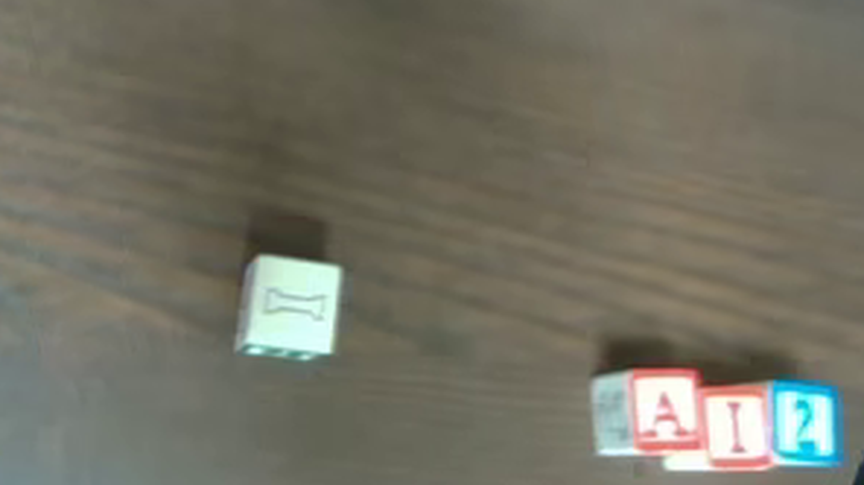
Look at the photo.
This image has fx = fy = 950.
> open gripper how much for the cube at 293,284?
~3.2 cm
